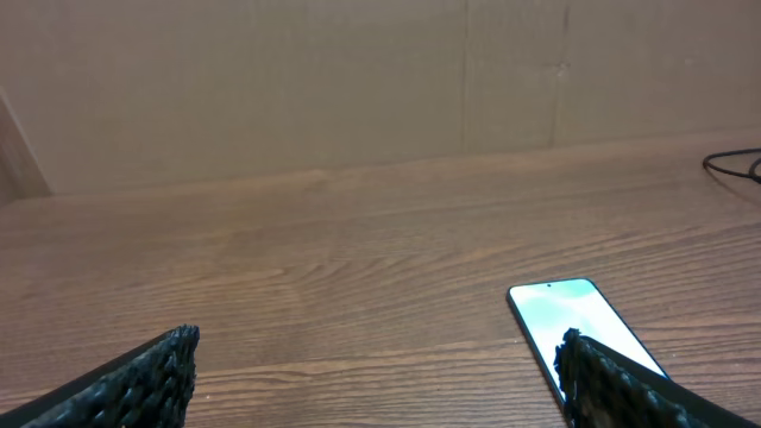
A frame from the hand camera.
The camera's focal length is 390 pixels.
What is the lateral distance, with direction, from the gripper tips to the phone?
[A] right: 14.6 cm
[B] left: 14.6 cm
A
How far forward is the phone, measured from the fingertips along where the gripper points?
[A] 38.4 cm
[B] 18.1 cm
B
